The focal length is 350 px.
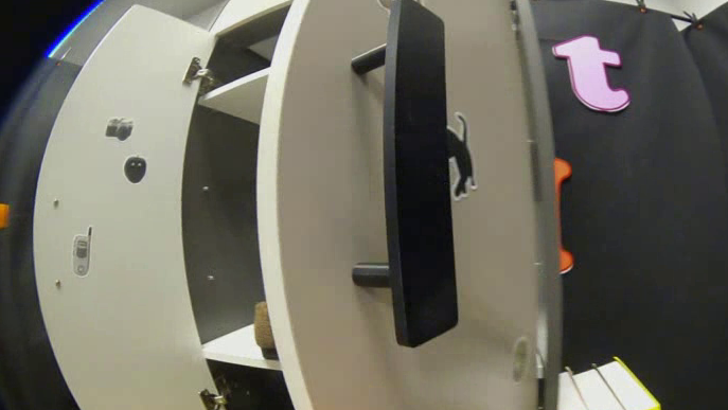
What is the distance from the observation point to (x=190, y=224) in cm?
50.2

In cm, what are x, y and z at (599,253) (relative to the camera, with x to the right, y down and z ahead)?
(48.4, 10.1, 57.1)

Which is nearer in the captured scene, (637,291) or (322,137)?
(322,137)

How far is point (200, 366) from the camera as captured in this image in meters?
0.438

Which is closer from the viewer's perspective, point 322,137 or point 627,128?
point 322,137

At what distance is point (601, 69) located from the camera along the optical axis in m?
0.619

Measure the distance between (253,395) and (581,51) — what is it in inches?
44.18

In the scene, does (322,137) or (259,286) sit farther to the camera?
(259,286)

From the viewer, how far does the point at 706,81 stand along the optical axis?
0.486m

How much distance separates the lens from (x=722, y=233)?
1.424ft

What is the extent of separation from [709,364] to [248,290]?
3.497 ft

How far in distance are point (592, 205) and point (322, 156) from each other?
0.670 meters

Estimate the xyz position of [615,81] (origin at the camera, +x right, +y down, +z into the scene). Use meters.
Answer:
(0.550, -0.382, 0.603)

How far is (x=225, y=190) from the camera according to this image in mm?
593

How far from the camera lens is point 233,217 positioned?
1.999 feet

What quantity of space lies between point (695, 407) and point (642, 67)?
3.357 feet

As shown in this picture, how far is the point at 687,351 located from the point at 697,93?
0.751m

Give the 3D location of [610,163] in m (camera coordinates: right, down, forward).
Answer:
(0.515, -0.129, 0.587)

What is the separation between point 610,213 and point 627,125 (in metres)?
0.248

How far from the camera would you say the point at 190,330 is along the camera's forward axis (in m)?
0.445

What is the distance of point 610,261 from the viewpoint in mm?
557
